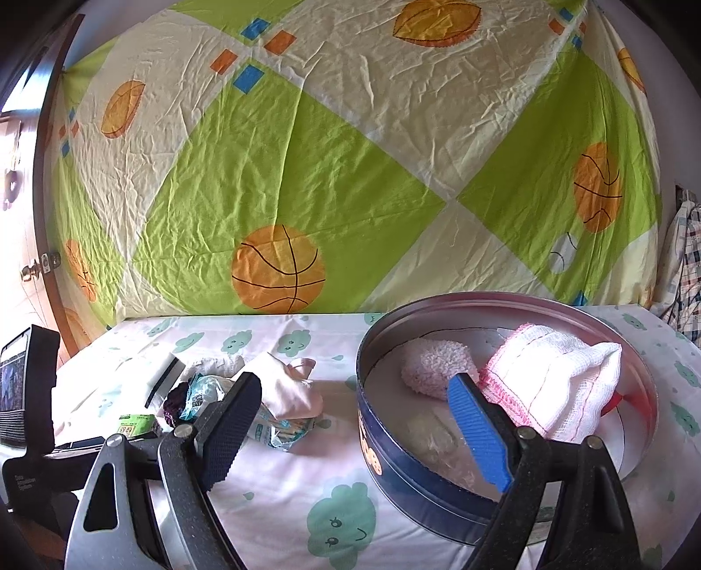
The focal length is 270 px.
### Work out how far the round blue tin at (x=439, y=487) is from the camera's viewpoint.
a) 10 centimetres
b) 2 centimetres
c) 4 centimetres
a

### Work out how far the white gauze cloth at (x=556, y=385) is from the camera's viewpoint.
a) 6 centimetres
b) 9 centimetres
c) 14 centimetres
c

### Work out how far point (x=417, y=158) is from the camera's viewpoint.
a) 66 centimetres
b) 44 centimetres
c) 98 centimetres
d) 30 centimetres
d

